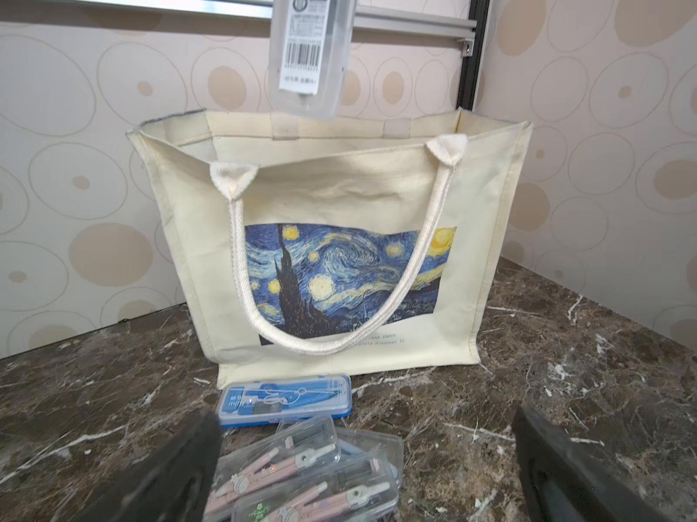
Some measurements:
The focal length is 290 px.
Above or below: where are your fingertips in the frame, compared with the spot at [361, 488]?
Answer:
Above.
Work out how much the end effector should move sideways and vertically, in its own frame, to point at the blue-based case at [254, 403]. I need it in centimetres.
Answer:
13 cm to the left, then 21 cm down.
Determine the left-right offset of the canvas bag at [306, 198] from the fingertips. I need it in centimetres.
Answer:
6 cm to the left.
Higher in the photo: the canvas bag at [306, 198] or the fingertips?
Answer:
The canvas bag at [306, 198].
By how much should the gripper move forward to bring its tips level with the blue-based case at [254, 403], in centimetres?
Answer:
17 cm.
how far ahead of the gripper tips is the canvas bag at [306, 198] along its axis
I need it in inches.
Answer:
8 in.
